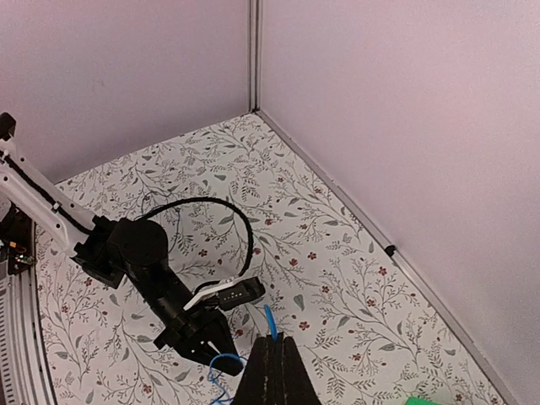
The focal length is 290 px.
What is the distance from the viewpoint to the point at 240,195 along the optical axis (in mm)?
647

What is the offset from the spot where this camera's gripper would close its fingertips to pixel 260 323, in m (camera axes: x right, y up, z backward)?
(-0.020, -0.156, -0.366)

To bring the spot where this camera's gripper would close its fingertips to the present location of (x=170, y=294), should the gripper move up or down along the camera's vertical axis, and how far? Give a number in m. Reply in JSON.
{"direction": "down", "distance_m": 0.065}

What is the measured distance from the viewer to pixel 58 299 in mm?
449

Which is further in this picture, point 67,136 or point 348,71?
point 67,136

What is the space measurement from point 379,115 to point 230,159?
38.4 centimetres

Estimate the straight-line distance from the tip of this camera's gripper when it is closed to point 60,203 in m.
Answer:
0.339

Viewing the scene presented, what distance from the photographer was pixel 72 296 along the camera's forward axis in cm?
45.8

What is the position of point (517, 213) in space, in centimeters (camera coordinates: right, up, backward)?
(35.3, -1.9, -30.7)

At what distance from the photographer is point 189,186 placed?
65.8cm

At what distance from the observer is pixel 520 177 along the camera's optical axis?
0.289 metres

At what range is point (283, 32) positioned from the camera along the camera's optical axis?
0.637 metres

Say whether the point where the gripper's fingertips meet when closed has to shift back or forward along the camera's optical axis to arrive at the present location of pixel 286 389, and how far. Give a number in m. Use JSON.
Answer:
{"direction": "back", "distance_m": 0.031}

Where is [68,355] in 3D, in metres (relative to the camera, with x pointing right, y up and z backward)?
(-0.368, -0.281, -0.380)

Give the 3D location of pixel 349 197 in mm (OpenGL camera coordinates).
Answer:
(186, 9, -665)

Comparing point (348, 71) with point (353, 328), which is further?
point (348, 71)

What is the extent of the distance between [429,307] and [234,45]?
2.677ft

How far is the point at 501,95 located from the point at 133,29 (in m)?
0.757

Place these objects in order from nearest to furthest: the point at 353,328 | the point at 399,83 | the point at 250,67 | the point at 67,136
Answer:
the point at 399,83 < the point at 353,328 < the point at 67,136 < the point at 250,67

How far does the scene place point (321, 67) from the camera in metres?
0.579

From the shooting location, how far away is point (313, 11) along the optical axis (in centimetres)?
51.9

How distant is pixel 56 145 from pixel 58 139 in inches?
0.78

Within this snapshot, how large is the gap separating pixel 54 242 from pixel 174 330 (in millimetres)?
461

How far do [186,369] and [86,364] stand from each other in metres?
0.189

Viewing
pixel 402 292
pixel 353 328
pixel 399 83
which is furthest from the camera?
pixel 402 292

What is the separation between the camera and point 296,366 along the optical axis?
72 mm
